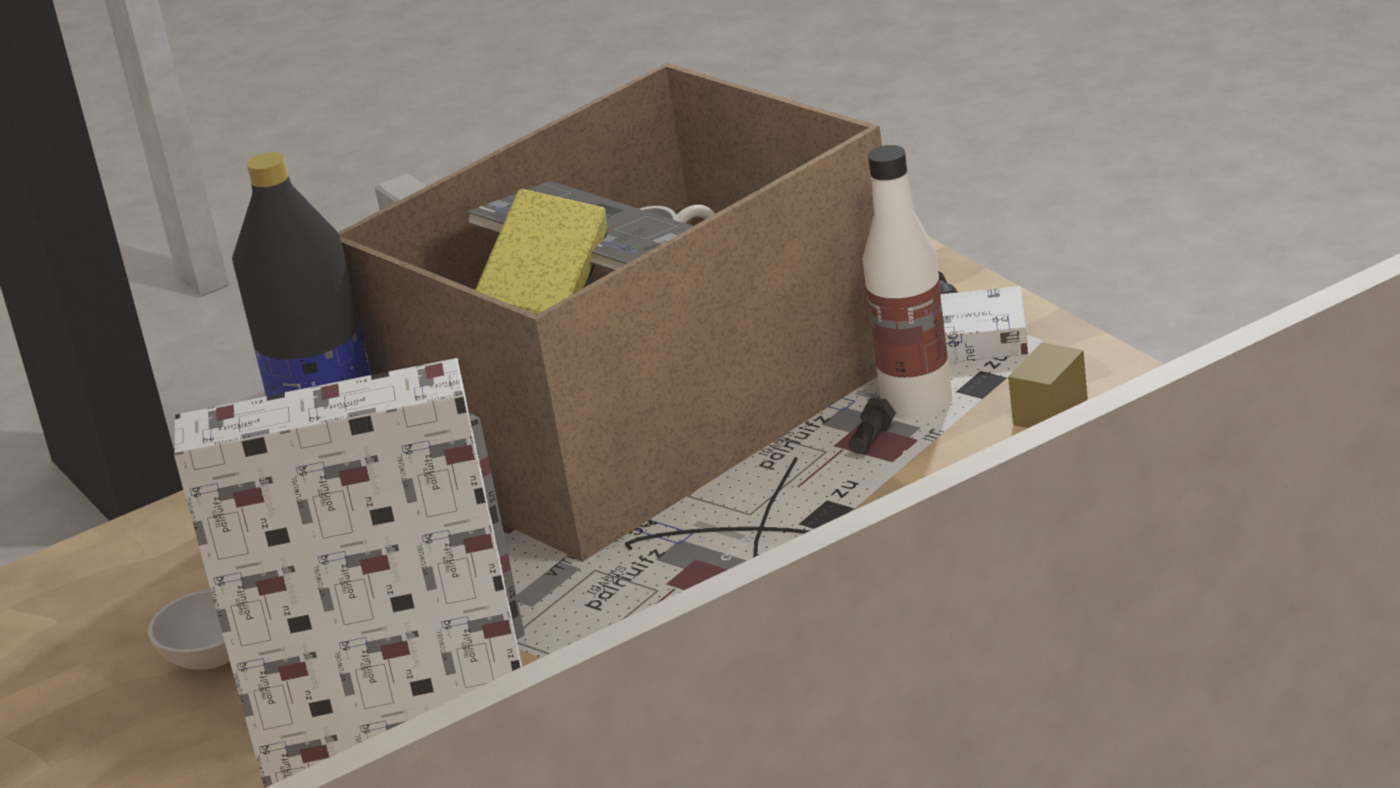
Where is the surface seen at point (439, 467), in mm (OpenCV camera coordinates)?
(-173, 49, 1970)

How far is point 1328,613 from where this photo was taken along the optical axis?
2.027 meters

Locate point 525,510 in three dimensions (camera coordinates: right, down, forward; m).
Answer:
(-0.140, 0.093, 2.373)

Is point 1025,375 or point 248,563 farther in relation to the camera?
point 1025,375

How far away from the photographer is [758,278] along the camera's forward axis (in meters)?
2.392

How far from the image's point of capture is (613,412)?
232.0 cm

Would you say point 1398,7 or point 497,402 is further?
point 1398,7

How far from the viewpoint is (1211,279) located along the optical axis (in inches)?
159.68

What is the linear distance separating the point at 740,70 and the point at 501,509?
2.579 metres

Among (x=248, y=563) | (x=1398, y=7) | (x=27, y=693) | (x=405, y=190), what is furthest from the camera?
(x=1398, y=7)

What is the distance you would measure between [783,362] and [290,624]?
582mm

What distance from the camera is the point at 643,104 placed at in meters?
2.604

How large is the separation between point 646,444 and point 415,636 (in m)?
0.380

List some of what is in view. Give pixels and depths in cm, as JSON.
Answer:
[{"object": "bottle", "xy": [904, 295], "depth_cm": 240.2}, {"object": "bowl", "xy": [190, 632], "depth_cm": 231.9}]

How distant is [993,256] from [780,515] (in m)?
1.899

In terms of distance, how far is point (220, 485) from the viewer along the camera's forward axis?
1.952 m

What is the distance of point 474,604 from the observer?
79.76 inches

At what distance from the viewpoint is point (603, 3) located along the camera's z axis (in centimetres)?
522.8
